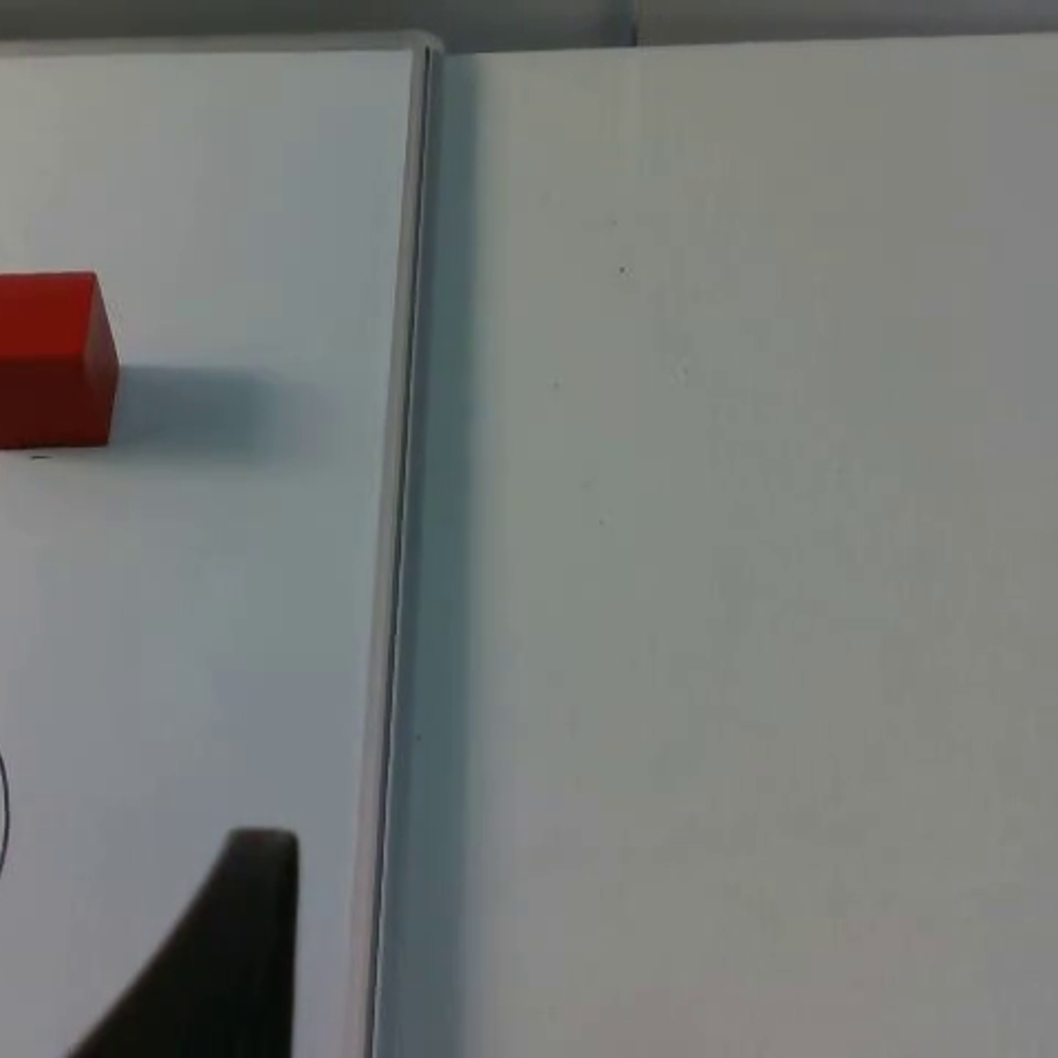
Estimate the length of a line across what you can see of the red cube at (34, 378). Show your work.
Actual span ≈ 6.9 cm
Edges: (31, 273), (36, 449)
Apparent span = √((36 − 31)² + (449 − 273)²) = 176 px
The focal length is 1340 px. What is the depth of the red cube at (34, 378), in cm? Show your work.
Distance from the camera = focal length × actual span ÷ apparent span = 1340 × 6.9 ÷ 176 = 52.5 cm
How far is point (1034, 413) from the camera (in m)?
0.52
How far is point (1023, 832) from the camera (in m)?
0.41
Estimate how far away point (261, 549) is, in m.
0.50
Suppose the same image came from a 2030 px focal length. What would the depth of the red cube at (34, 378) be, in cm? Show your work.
Distance from the camera = focal length × actual span ÷ apparent span = 2030 × 6.9 ÷ 176 = 79.6 cm
